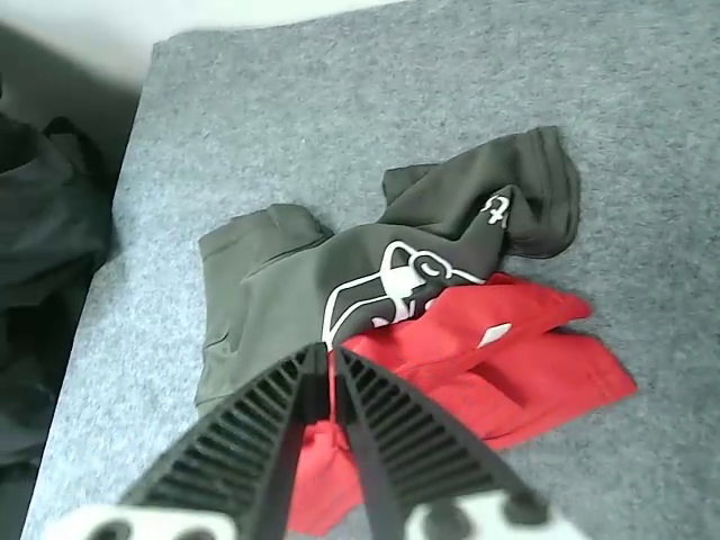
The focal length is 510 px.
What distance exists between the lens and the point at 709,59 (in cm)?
34.0

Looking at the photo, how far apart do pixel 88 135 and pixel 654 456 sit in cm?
77.4

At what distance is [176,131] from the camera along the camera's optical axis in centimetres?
49.6

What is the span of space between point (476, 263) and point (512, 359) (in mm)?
62

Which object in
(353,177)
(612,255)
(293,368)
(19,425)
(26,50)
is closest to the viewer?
(293,368)

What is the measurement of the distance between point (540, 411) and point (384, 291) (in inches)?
4.57

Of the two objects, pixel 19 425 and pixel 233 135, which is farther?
pixel 19 425

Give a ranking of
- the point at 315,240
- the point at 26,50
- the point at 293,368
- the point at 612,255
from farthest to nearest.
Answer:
the point at 26,50, the point at 315,240, the point at 612,255, the point at 293,368

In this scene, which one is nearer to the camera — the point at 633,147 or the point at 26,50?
the point at 633,147

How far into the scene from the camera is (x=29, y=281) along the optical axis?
1.428 feet

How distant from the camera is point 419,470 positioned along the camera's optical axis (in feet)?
0.287

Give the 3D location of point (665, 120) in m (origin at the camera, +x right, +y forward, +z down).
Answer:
(0.205, 0.339, -0.100)

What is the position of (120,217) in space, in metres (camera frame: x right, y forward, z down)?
(-0.227, 0.489, -0.051)

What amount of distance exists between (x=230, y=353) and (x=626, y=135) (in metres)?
0.312

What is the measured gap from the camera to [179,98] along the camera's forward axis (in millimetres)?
507

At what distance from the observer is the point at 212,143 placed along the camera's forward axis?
18.72 inches

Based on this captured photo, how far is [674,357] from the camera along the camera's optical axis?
0.978ft

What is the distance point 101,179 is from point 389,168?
47.6 cm

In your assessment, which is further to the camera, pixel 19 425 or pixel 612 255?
pixel 19 425

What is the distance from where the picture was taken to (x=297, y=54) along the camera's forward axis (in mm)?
471

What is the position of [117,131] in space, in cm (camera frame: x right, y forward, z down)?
(-33.8, 71.9, -19.8)

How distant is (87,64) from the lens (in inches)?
23.55

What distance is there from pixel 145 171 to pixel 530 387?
1.310ft
